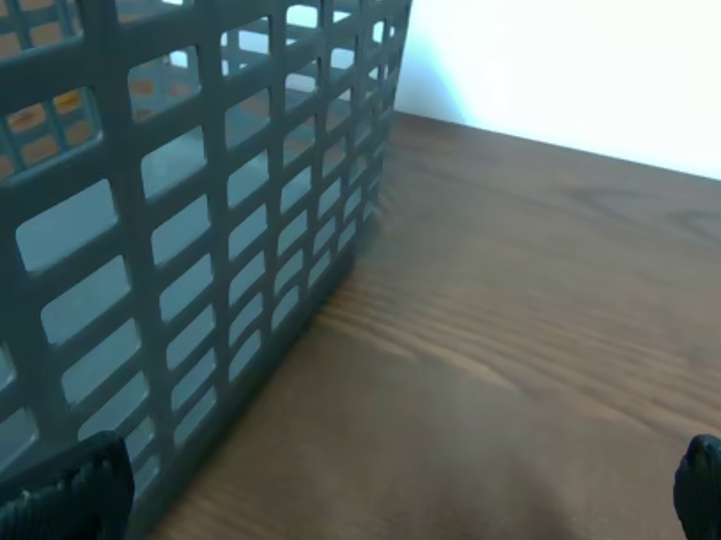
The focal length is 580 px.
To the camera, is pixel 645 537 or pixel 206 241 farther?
pixel 645 537

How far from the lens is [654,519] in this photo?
25.8 cm

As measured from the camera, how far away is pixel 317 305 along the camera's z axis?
358mm

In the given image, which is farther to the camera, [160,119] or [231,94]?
[231,94]

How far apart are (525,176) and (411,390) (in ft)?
0.964

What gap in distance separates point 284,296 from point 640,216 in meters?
0.345

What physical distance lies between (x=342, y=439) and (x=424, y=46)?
451 millimetres

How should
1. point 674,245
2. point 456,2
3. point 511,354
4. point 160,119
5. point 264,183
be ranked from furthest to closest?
point 456,2
point 674,245
point 511,354
point 264,183
point 160,119

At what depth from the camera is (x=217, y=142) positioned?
0.585 ft

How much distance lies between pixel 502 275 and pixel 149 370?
0.913ft

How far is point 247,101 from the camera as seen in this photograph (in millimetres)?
200

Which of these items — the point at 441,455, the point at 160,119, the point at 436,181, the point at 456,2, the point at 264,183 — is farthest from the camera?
the point at 456,2

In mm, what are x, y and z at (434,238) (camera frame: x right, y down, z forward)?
(58, -25, 444)

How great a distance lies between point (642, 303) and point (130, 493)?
1.200 feet

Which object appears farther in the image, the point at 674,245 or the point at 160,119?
the point at 674,245

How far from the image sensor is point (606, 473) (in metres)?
0.278

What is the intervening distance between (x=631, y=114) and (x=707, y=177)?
3.90 inches

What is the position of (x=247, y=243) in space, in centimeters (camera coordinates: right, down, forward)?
(-4.4, -1.0, 22.9)

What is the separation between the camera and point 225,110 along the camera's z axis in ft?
0.580

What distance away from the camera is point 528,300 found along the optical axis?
386mm

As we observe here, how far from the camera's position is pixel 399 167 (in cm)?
53.8

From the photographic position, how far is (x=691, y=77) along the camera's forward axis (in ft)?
1.653

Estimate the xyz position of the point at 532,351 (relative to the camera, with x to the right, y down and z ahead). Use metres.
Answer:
(0.105, 0.050, 0.346)
